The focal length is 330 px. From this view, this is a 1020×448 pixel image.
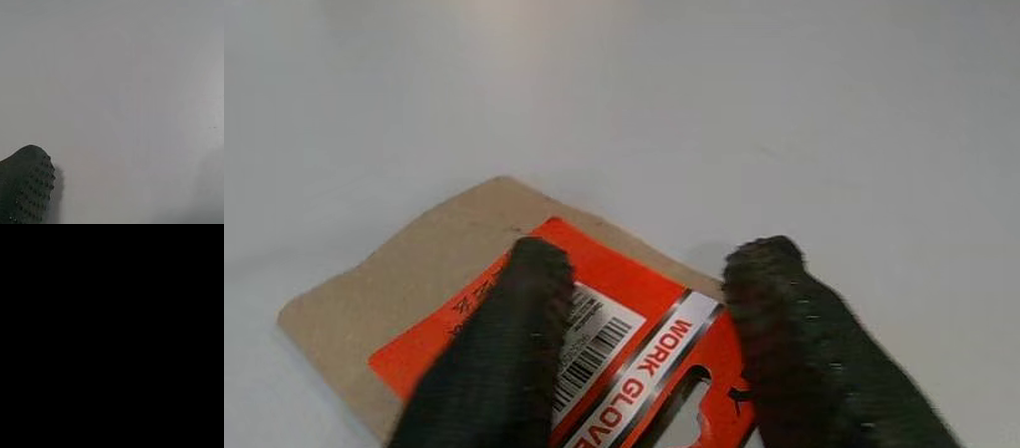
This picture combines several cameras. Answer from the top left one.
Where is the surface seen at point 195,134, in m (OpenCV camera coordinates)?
(0.030, 0.008, 0.114)

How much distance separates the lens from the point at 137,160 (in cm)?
11.1

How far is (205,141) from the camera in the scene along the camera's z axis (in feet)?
0.368

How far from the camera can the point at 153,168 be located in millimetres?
108

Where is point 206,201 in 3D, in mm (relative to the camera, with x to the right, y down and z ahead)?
(29, 28, 97)

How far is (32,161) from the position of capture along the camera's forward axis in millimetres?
88

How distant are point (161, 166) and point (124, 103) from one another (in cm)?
3.2

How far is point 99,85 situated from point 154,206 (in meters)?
0.059

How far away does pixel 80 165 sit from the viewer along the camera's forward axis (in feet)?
0.369

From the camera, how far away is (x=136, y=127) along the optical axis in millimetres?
120

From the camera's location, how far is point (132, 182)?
10.5 cm

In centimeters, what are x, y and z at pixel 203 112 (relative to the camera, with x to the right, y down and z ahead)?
(3.4, 0.0, 12.0)

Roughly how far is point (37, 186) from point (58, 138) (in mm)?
42

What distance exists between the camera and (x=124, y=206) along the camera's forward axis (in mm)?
100

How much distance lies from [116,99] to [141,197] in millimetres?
44

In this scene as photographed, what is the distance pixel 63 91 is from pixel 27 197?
69mm

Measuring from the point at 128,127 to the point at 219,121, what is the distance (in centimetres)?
3.3

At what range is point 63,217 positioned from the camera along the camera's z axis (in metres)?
0.100
